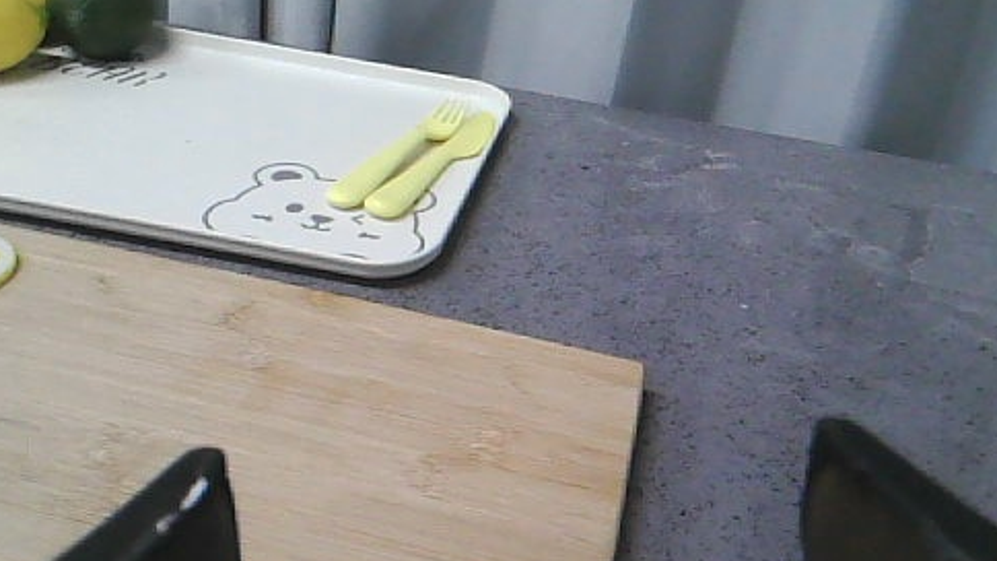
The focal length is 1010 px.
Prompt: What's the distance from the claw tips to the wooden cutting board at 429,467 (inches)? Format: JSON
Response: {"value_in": 9.9}

